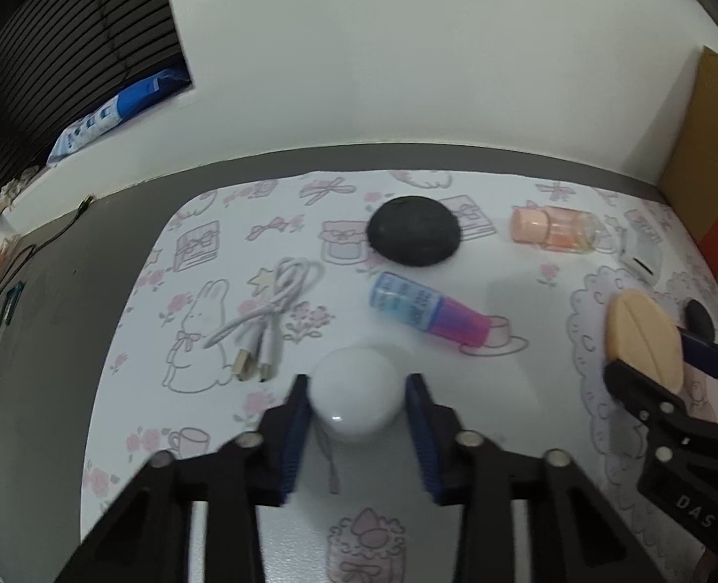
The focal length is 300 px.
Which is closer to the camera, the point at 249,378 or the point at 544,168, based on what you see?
the point at 249,378

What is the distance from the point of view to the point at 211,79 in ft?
0.623

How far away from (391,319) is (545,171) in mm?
206

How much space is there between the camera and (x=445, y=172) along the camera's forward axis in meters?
0.215

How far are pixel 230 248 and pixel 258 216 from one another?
0.032 m

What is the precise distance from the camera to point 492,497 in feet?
0.173

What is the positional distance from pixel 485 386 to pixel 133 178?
39.5 cm

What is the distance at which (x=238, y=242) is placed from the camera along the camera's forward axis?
0.188 metres

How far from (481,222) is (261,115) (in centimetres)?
20.5

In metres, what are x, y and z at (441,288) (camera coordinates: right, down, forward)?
(0.043, -0.002, 0.153)

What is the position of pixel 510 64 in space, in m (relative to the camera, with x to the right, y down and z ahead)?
(0.123, -0.187, 0.172)

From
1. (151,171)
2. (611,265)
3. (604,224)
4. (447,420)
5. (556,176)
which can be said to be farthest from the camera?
(151,171)

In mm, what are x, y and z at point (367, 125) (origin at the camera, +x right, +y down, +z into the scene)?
(7, -146, 238)

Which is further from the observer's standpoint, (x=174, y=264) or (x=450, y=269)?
(x=174, y=264)

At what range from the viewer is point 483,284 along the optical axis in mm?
153

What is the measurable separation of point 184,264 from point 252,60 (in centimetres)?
17.3

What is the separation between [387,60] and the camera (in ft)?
0.609

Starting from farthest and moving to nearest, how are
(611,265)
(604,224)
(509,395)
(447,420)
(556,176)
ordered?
1. (556,176)
2. (604,224)
3. (611,265)
4. (509,395)
5. (447,420)

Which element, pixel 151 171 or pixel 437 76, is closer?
pixel 437 76

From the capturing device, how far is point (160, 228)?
21.2 centimetres

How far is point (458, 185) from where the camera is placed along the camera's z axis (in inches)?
8.05

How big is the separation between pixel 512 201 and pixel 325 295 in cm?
14.9

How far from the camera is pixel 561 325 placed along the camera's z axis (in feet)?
0.440
